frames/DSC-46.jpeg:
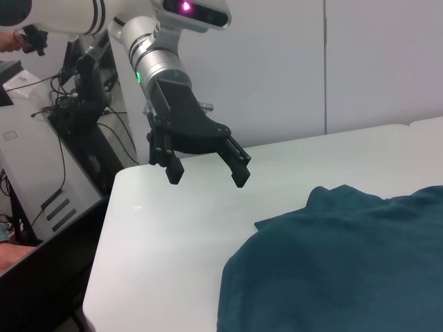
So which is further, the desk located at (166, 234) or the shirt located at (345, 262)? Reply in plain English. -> Farther: the desk
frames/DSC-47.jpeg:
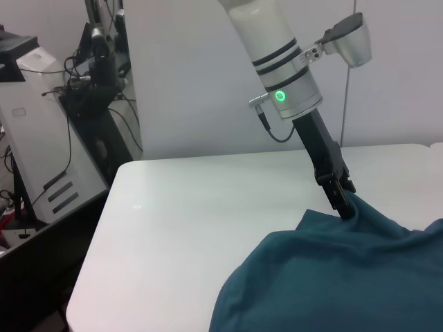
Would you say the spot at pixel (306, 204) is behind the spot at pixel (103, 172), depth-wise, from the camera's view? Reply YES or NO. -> NO
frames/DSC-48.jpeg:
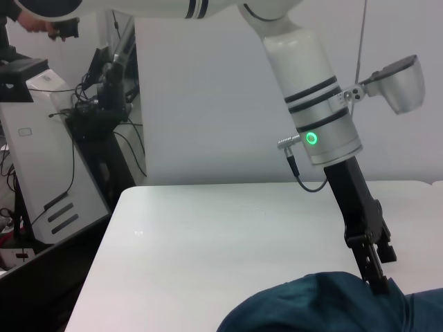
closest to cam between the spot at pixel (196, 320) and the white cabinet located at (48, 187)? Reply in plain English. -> The spot at pixel (196, 320), by the look of it.
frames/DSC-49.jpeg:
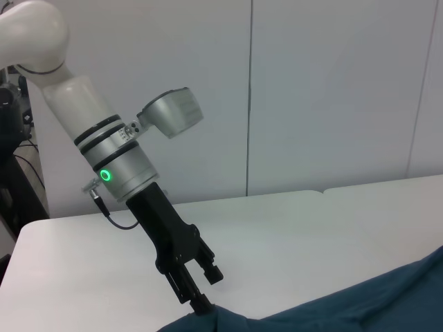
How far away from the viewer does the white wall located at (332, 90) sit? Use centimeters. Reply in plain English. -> 79.9 centimeters from the camera.
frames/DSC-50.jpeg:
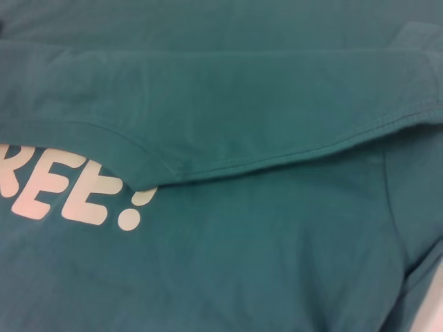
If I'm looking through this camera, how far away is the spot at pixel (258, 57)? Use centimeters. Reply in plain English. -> 28.3 centimeters or so.
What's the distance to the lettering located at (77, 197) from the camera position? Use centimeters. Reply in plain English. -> 27.4 centimeters.
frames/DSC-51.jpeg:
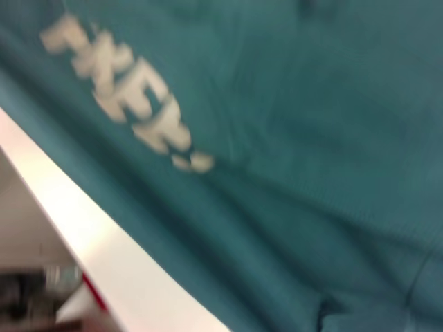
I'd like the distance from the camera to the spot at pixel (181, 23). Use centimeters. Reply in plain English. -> About 31.2 centimeters.
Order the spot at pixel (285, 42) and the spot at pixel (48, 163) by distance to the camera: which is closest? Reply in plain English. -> The closer one is the spot at pixel (285, 42).
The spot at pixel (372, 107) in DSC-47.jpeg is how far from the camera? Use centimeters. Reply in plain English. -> Estimated at 77.6 centimeters.
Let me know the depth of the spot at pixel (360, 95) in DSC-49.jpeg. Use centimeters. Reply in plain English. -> The camera is 81.3 centimeters from the spot at pixel (360, 95) in DSC-49.jpeg.
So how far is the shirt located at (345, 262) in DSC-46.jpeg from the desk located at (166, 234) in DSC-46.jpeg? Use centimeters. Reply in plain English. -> About 25.0 centimeters, straight-line.
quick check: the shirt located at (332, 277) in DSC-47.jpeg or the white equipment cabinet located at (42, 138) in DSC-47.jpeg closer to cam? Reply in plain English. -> The shirt is nearer the lens.
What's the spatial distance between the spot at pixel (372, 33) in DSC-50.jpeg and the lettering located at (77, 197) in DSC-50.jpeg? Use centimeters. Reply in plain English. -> Close to 22.8 centimeters.
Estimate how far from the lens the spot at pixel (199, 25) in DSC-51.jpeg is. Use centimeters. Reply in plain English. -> It's roughly 30.7 centimeters from the lens.
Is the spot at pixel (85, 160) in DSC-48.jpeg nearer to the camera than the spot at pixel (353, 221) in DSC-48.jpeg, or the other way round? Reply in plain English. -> Closer: the spot at pixel (353, 221) in DSC-48.jpeg
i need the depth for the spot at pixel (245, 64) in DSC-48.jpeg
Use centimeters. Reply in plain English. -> Around 72.6 centimeters.
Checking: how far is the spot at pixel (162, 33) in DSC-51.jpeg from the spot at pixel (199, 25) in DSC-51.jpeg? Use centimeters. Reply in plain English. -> Roughly 3.0 centimeters.
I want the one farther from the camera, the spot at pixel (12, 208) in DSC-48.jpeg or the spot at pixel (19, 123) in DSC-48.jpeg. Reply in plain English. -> That's the spot at pixel (12, 208) in DSC-48.jpeg.
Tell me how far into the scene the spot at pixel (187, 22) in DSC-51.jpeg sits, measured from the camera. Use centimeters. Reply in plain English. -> Maybe 31.0 centimeters.
